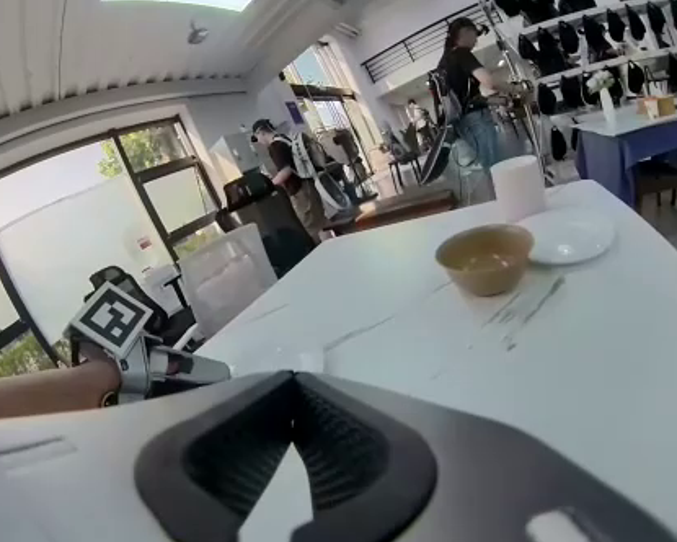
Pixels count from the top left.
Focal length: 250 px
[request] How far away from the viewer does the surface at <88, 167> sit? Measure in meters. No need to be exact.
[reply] 1.7
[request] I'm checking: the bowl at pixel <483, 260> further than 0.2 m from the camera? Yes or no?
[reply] Yes.
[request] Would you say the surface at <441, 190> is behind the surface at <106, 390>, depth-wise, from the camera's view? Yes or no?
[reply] Yes.
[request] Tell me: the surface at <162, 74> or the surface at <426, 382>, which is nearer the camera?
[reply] surface at <426, 382>
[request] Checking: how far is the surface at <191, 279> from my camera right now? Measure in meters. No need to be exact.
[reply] 1.0
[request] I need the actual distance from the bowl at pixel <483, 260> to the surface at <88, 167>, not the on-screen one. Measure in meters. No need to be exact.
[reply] 3.4
